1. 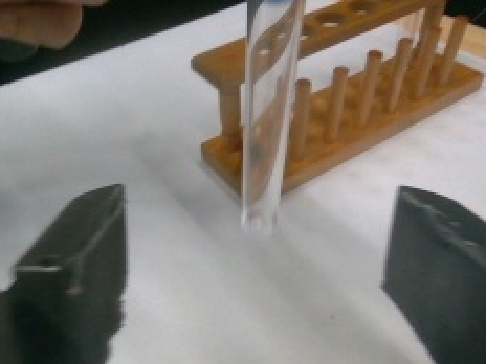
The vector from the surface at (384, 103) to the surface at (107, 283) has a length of 321 mm.
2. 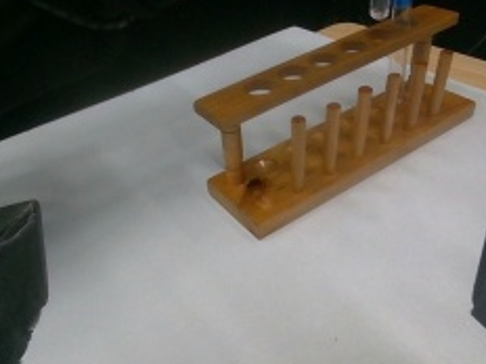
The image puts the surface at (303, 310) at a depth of 273 mm.
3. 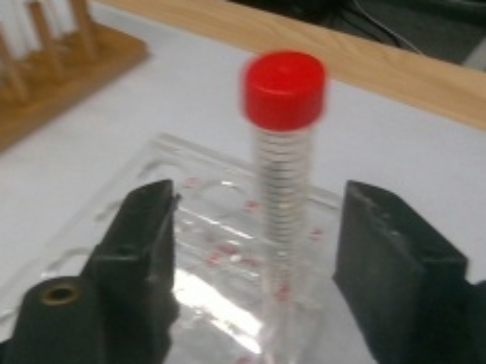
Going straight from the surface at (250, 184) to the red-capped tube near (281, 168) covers 137 mm.
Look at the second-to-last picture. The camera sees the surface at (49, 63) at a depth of 291 mm.
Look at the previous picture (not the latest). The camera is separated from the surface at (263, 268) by 300 mm.
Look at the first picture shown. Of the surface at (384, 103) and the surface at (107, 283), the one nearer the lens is the surface at (107, 283).
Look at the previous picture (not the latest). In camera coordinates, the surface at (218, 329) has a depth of 266 mm.
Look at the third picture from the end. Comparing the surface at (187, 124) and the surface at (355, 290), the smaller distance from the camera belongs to the surface at (355, 290).
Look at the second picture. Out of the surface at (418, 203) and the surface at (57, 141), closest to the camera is the surface at (418, 203).
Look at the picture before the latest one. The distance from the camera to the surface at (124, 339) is 265 mm.
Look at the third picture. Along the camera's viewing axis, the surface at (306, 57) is 114 mm out.
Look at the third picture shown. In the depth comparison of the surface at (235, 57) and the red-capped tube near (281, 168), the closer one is the red-capped tube near (281, 168).
